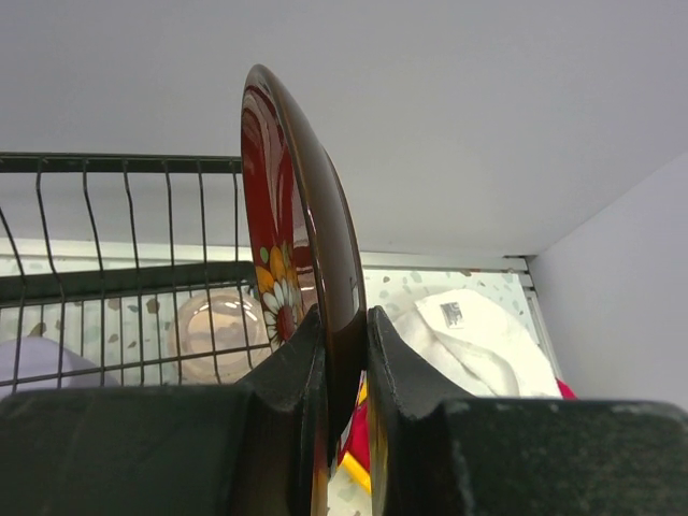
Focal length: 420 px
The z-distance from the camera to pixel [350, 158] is 42.8 cm.
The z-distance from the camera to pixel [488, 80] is 36.2 cm.
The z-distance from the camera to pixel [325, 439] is 10.2 cm.
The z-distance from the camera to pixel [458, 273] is 63.2 cm.
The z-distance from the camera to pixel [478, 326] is 50.2 cm.
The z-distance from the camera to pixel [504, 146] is 44.5 cm.
